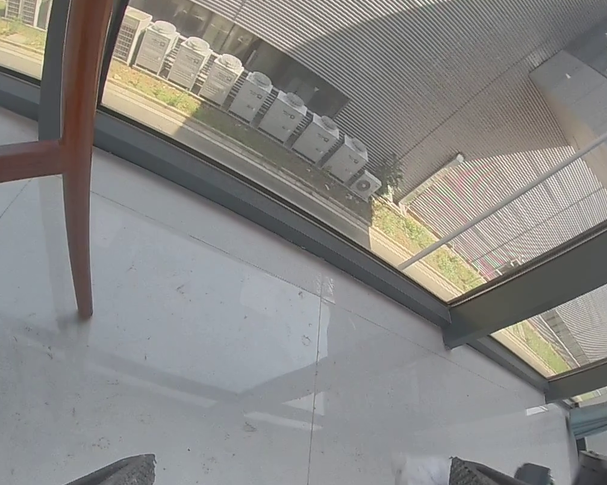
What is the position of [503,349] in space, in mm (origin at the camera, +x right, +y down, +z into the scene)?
(1027, 498, 1371)

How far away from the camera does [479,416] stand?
108.6 cm

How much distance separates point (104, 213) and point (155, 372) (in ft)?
1.165

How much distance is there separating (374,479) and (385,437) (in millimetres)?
122

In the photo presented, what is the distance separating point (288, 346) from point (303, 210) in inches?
15.79

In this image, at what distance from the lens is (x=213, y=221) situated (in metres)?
0.779

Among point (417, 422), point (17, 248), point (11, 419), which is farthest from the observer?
point (417, 422)

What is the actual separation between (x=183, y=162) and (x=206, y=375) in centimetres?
51.4

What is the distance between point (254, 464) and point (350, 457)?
0.881 feet

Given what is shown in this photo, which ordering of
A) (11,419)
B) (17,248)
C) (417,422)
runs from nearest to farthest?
(11,419) < (17,248) < (417,422)

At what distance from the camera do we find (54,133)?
0.557 metres

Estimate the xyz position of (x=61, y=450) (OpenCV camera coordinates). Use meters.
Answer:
(-0.388, 0.307, 0.338)

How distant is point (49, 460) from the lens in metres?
0.318

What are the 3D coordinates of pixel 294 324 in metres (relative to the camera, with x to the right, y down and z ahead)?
(-0.021, 0.204, 0.762)

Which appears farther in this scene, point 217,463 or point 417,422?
point 417,422

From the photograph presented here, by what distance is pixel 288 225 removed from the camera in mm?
868

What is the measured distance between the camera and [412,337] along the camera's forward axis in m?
1.048

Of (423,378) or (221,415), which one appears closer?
(221,415)

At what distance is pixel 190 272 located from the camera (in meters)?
0.661

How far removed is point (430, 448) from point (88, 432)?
0.963m

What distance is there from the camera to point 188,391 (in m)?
0.518

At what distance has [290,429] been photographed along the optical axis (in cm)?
59.4

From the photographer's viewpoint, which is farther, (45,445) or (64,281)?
(64,281)
